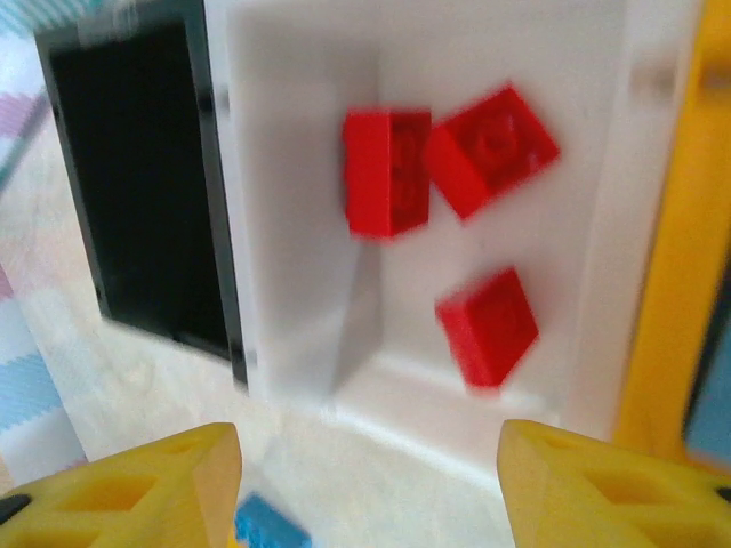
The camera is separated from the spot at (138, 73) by 20.0 cm.
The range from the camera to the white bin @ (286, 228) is 16.9 cm.
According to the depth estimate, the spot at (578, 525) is 6.0 cm from the camera.
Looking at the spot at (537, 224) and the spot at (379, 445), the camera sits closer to the spot at (537, 224).
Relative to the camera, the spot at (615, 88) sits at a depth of 14.1 cm.
